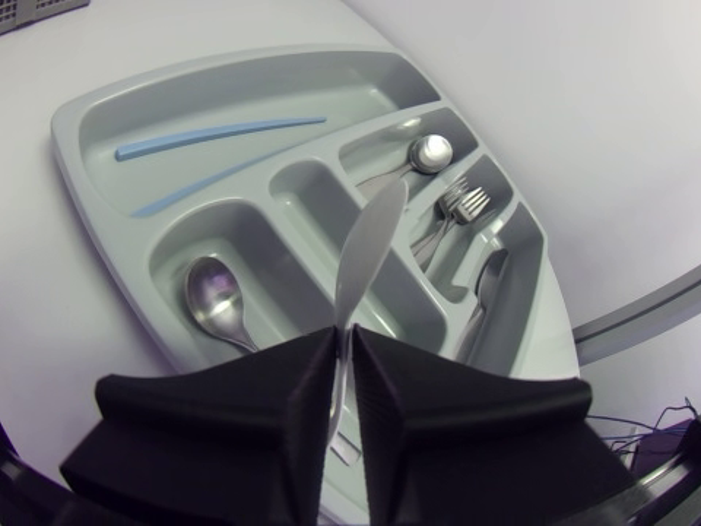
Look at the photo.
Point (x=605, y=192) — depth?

498 mm

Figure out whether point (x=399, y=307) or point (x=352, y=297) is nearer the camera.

point (x=352, y=297)

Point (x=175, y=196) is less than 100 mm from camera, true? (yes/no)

no

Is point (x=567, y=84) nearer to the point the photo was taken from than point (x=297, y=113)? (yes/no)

no

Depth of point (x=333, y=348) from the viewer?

92 mm

